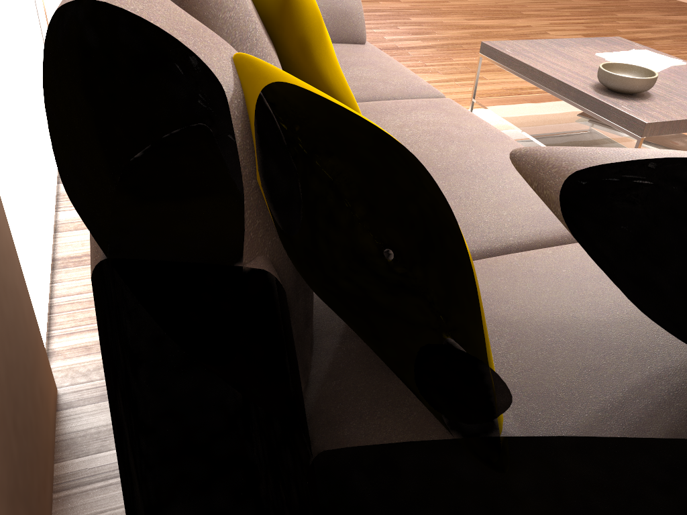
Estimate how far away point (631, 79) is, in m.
2.319
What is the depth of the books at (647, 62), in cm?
280.8
